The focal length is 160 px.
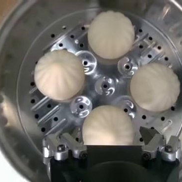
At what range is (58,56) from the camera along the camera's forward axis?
0.759 feet

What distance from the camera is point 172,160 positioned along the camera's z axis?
14.0cm

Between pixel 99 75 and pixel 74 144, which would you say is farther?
pixel 99 75

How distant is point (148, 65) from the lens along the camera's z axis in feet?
0.791

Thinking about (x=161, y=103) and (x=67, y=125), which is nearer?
(x=161, y=103)

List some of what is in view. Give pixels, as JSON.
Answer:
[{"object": "baozi", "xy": [108, 125]}]

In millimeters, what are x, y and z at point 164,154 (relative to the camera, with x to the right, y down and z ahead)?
(67, 58, 143)

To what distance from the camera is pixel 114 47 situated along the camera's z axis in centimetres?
24.6

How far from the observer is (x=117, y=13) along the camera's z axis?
0.826 ft

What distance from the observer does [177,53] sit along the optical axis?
25.5cm

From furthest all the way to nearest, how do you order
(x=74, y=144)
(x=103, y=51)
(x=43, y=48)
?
1. (x=43, y=48)
2. (x=103, y=51)
3. (x=74, y=144)

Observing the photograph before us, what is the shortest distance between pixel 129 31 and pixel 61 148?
19.2 centimetres

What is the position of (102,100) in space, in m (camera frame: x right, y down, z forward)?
(0.019, 0.016, 0.265)

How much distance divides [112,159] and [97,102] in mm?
129

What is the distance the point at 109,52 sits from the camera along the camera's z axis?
25.2 cm

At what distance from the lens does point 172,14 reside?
0.764ft

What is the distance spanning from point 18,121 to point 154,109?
20.2cm

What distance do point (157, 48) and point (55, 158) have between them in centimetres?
23.1
